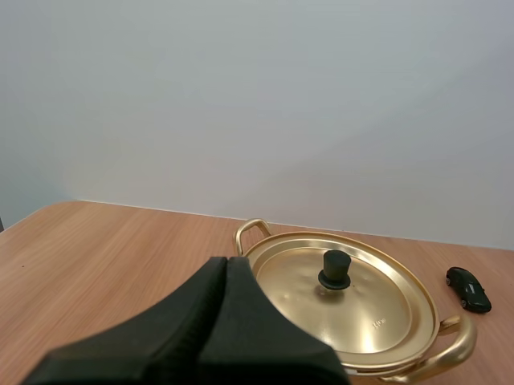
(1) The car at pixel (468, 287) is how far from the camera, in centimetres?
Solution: Approx. 37.5 cm.
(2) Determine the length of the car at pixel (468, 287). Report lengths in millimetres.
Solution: Approx. 64 mm.
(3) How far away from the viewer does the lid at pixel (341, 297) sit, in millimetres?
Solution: Approx. 257 mm.
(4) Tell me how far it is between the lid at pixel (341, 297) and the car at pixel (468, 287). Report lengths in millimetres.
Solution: Approx. 221 mm.
